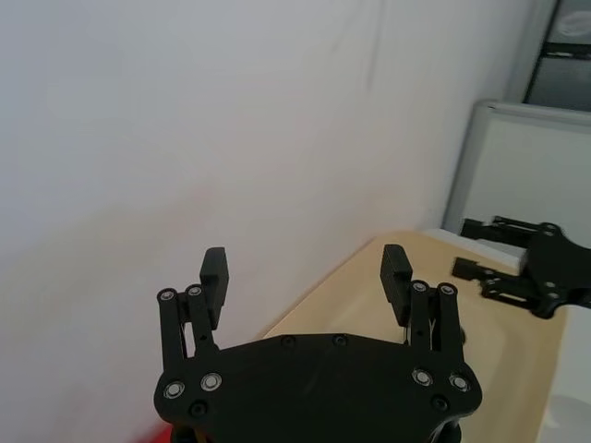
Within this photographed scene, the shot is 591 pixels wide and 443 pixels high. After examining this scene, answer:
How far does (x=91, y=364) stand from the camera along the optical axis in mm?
248

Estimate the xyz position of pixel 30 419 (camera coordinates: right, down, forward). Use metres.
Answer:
(-0.168, 0.122, 0.228)

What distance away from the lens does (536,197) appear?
71.9 centimetres

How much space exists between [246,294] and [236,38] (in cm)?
22.5

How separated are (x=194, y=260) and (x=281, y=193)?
0.104 m

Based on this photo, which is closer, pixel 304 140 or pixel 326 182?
pixel 304 140

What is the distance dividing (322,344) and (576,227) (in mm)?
792

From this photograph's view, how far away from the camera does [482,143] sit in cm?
74.3

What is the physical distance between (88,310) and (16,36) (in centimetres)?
15.6

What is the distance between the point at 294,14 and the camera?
0.904 ft

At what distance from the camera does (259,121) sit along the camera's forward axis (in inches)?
11.34

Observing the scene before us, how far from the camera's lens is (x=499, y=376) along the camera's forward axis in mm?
426

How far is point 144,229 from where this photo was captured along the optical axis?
0.796 ft

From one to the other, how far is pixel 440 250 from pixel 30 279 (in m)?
0.497

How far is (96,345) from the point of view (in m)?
0.246

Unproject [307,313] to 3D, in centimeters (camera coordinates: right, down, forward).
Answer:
(1.3, 10.5, 43.7)

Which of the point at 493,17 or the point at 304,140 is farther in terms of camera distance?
the point at 493,17

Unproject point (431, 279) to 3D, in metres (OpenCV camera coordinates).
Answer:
(0.210, 0.083, 0.562)

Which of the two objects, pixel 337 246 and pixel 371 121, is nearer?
pixel 371 121

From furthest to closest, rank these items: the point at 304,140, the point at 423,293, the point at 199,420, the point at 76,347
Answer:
the point at 304,140 → the point at 76,347 → the point at 423,293 → the point at 199,420

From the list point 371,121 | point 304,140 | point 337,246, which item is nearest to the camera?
point 304,140

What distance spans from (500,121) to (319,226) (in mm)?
517

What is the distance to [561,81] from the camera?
87.0cm
